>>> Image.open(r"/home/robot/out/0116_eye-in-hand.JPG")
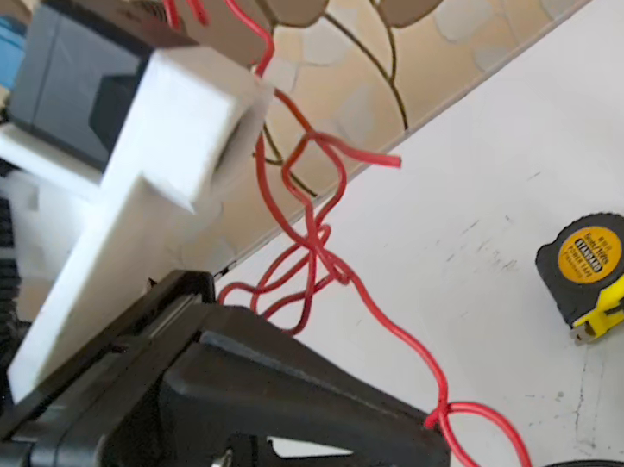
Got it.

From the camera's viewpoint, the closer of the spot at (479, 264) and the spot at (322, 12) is the spot at (479, 264).
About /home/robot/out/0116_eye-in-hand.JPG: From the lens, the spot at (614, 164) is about 42.0 centimetres away.
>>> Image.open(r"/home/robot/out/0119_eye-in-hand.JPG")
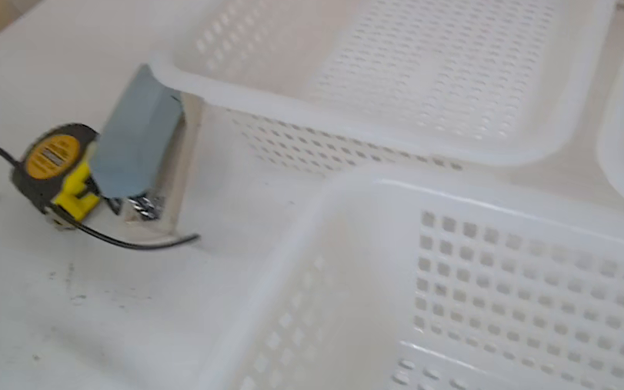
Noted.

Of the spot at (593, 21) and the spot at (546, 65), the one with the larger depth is the spot at (546, 65).
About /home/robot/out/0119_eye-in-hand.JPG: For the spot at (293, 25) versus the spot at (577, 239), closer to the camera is the spot at (577, 239).
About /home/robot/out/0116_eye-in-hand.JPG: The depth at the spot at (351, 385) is 16.9 centimetres.
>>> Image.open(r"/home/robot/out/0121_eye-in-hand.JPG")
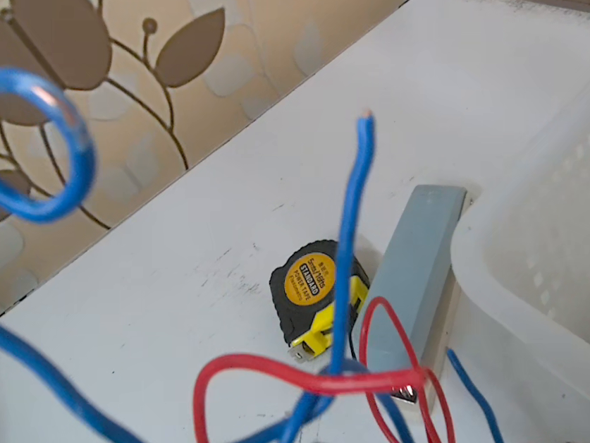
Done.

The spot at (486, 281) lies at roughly 21.7 centimetres from the camera.
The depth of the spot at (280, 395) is 33.6 centimetres.
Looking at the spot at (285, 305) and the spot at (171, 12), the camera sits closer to the spot at (285, 305).
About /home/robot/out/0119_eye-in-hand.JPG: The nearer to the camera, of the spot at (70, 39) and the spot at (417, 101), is the spot at (417, 101).
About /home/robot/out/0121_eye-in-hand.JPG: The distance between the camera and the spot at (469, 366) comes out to 30.3 centimetres.
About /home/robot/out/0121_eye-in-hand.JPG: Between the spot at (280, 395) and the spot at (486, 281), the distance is 17.7 centimetres.
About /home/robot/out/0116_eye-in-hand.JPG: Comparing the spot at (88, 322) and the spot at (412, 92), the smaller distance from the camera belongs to the spot at (88, 322).
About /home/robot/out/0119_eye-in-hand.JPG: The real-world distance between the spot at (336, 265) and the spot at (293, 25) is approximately 26.5 centimetres.
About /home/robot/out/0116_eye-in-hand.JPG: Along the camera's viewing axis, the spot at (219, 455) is 16.0 centimetres out.
